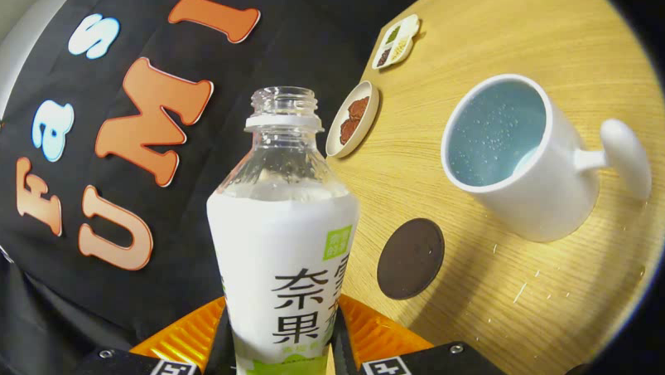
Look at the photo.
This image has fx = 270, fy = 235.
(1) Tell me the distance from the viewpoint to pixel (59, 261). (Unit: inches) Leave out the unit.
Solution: 22.4
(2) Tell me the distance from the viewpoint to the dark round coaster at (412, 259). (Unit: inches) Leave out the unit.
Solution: 10.0
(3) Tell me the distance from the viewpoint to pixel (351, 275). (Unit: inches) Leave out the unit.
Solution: 13.3
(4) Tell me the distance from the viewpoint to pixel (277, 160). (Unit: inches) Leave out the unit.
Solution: 3.7
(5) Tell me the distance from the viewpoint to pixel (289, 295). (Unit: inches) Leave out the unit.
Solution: 3.5
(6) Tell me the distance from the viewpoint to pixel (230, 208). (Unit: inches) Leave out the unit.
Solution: 3.2
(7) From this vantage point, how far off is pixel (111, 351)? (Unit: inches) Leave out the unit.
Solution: 2.1
